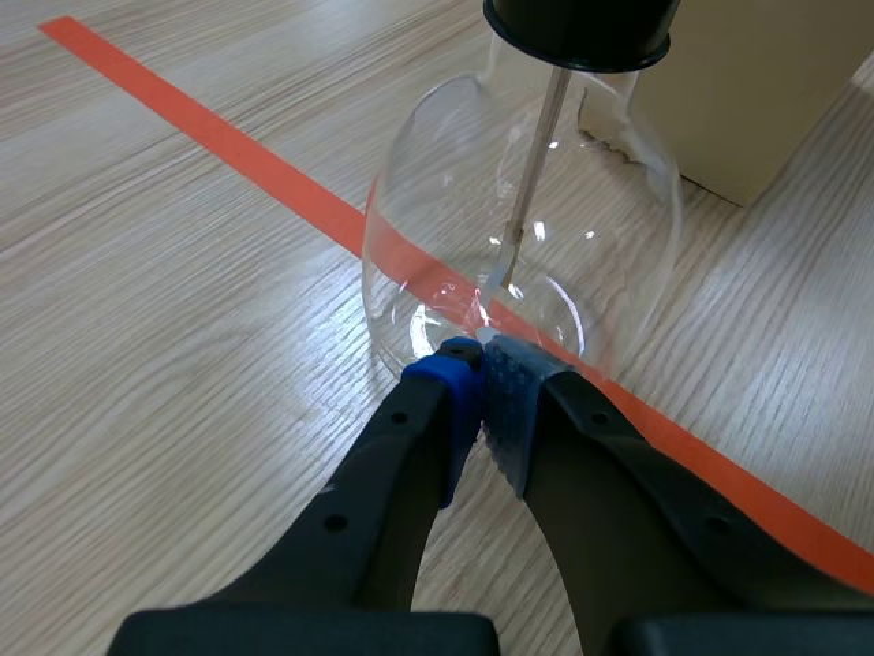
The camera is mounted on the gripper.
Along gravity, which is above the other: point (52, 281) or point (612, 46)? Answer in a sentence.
It's point (612, 46).
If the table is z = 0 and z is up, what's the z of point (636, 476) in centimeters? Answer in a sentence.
Its height is 9.8 cm.
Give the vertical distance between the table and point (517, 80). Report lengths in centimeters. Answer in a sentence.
Its height is 10.8 cm.
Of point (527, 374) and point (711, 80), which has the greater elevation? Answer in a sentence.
It's point (527, 374).
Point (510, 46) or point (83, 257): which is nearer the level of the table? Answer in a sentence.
It's point (83, 257).
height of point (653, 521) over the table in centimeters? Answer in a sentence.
It's 9.9 cm up.
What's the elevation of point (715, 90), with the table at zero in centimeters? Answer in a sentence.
Its height is 4.5 cm.
